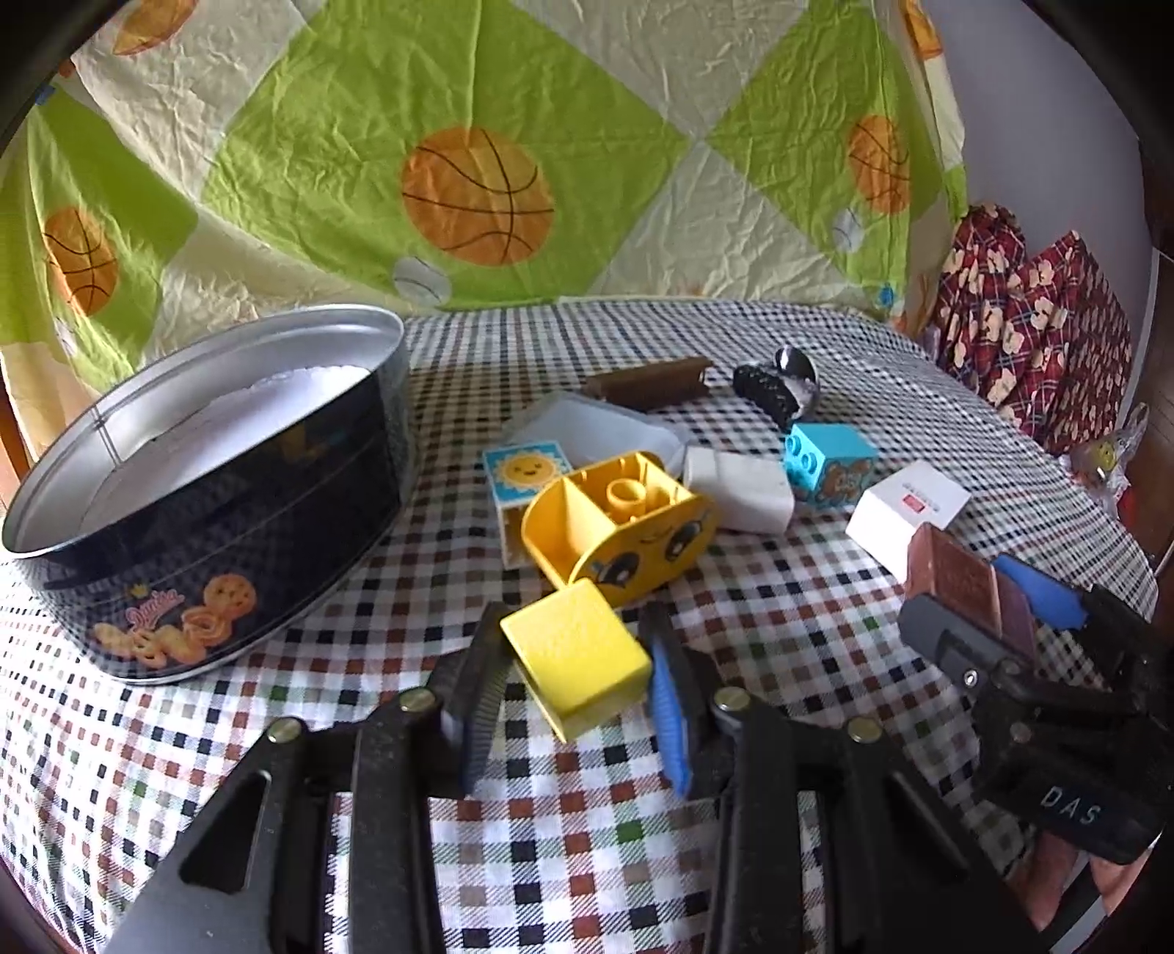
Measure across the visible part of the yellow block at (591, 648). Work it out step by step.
Physical size ≈ 2.5 cm
Opposite edges: (528, 683), (627, 629)
Size in pixels = √((627 - 528)² + (683 - 629)²) = 113 px
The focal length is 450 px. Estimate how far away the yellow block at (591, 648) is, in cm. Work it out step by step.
Depth = focal length × physical size / size in pixels = 450 × 2.5 / 113 = 10.0 cm
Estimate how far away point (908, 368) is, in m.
0.414
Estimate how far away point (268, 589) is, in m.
0.127
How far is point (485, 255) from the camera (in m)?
0.418
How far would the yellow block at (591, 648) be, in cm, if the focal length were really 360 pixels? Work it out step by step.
Depth = focal length × physical size / size in pixels = 360 × 2.5 / 113 = 8.0 cm
